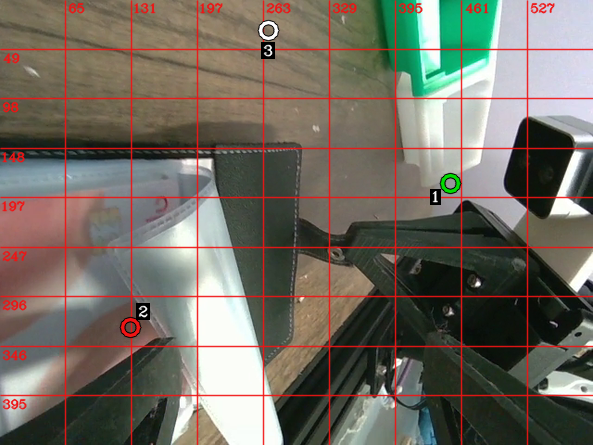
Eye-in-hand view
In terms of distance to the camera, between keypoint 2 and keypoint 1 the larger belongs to keypoint 1.
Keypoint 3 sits 0.165 meters from the camera.
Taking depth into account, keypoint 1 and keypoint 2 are 0.667 meters apart.
